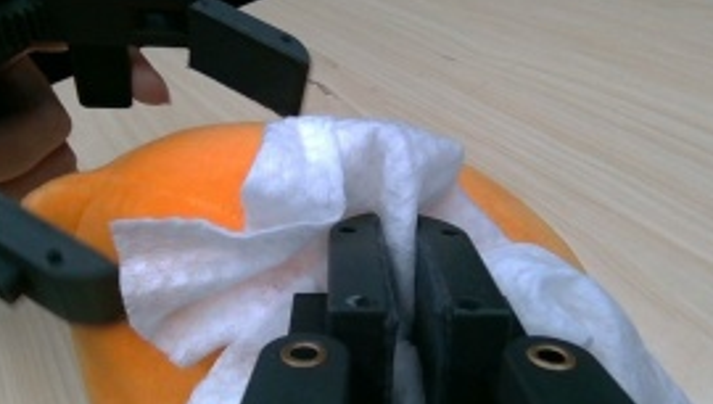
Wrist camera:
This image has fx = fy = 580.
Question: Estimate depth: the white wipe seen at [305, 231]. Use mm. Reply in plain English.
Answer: The range from the camera to the white wipe seen at [305, 231] is 105mm.

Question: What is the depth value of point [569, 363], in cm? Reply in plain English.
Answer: Measured from the camera, point [569, 363] is 6.7cm away.

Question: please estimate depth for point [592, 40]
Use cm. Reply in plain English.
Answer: From the viewpoint of this photo, point [592, 40] is 38.1cm away.

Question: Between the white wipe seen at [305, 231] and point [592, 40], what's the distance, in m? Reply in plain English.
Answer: The real-world distance between the white wipe seen at [305, 231] and point [592, 40] is approximately 0.339m.

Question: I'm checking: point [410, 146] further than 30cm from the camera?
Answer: Nope.

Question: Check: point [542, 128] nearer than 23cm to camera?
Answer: Nope.

